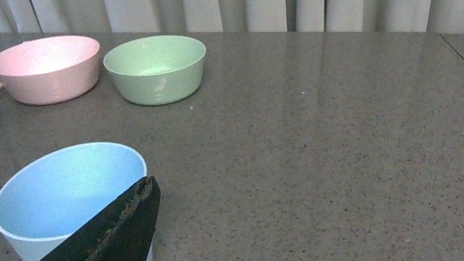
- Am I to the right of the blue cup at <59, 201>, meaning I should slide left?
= Yes.
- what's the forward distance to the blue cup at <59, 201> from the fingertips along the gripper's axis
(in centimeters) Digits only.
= 9.5
